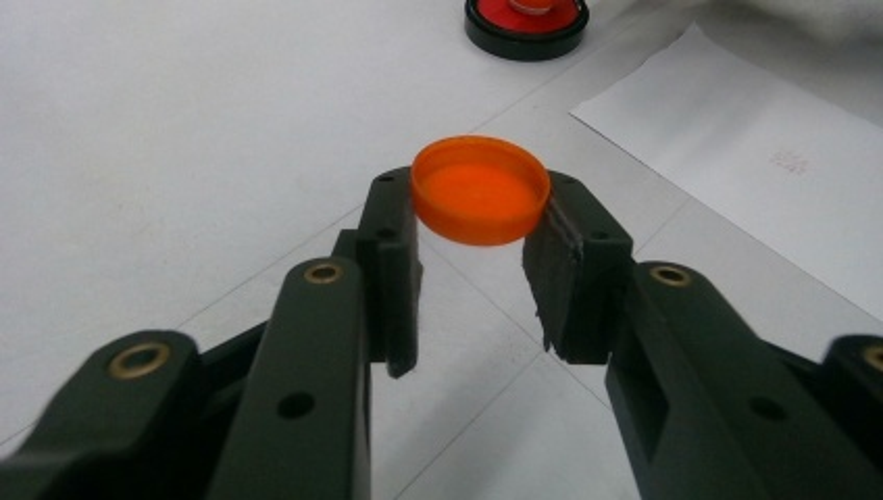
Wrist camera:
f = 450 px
[request] With the gripper opened to 8 centimeters, will the orange cap fit between the fingers?
[reply] yes
[request] In this image, which is closer: the paper sheet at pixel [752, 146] or the orange cap? Tell me briefly.
[reply] The orange cap, by the look of it.
